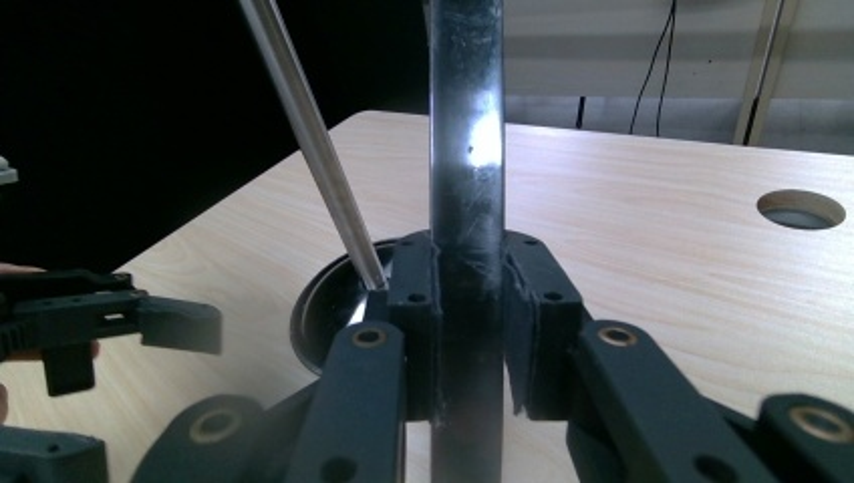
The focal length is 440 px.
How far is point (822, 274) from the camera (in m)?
0.267
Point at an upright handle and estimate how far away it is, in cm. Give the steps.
Position in the image: (464, 121)
Edges: (433, 241), (502, 241)
Apparent size = 502 - 433 = 69 px
Real size ≈ 1.4 cm
Distance = focal length · real size / apparent size = 440 · 1.4 / 69 = 8.9 cm
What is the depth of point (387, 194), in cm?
46.5
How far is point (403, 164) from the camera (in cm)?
51.0
